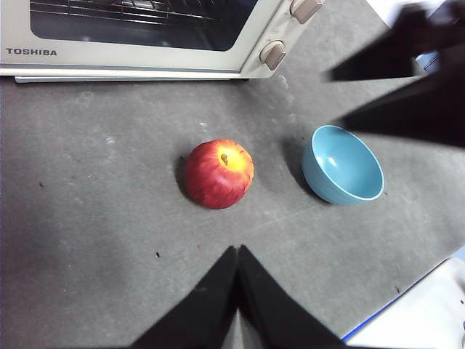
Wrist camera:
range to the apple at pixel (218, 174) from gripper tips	21.5 cm
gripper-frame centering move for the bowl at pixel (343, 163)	16.0 cm to the right, 9.0 cm down
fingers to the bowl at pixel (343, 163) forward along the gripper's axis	37.5 cm
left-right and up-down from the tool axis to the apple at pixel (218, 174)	2.1 cm to the left, 4.6 cm down
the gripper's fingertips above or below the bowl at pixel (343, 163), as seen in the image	below
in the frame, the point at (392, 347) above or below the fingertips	below
